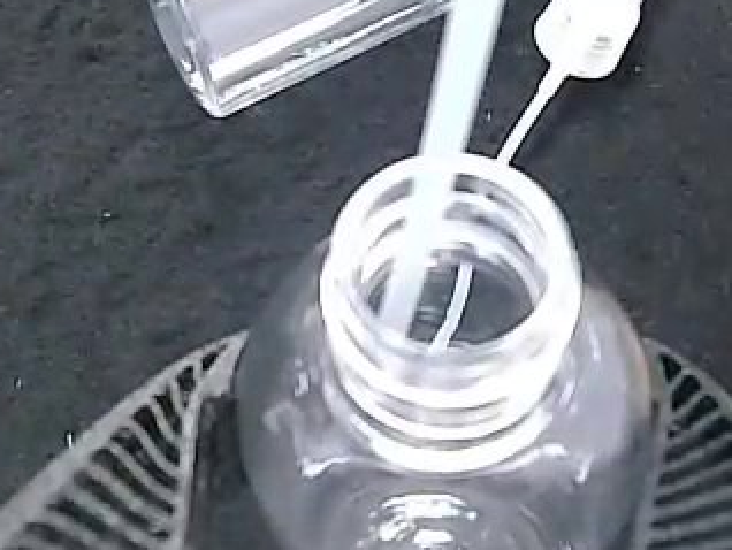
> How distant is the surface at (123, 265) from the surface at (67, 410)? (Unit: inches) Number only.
1.4
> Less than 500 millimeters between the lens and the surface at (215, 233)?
Yes
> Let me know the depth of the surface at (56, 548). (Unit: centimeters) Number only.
9.6
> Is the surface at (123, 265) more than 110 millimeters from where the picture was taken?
Yes
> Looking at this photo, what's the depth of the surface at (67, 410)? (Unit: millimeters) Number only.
231
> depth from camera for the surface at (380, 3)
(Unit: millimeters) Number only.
257
